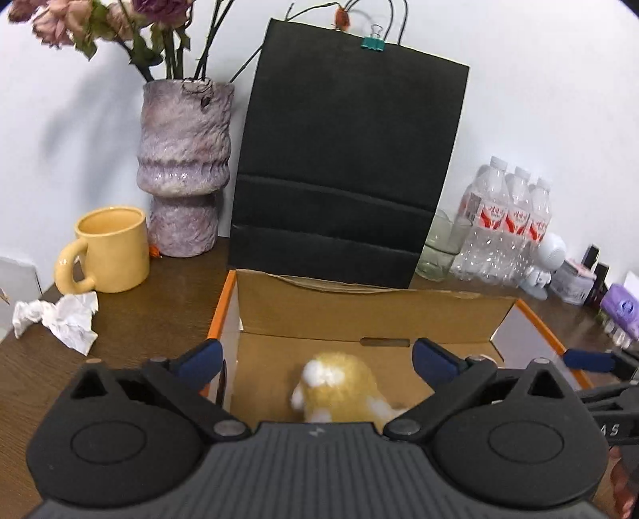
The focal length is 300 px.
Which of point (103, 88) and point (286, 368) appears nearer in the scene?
point (286, 368)

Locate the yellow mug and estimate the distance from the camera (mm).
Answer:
(108, 252), 268 mm

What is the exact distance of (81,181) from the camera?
42.2 centimetres

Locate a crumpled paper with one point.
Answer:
(60, 319)

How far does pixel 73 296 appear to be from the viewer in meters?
0.236

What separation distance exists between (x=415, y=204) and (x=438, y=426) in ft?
1.099

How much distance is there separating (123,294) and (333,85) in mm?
343

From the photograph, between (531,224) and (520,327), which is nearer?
(520,327)

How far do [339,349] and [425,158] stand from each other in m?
0.245

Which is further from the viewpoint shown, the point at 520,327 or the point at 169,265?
the point at 169,265

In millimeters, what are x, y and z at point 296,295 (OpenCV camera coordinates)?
(-20, 25, 272)

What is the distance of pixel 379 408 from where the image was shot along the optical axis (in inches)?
6.69

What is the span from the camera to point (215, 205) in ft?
1.350

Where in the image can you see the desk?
(160, 311)

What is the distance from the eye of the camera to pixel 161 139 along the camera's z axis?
0.297 m

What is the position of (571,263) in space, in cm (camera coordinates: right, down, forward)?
(59.3, -0.9, 51.5)

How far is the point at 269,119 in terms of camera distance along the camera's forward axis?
12.17 inches

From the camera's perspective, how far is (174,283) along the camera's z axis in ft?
1.107

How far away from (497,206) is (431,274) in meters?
0.166

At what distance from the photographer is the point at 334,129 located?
1.051 feet
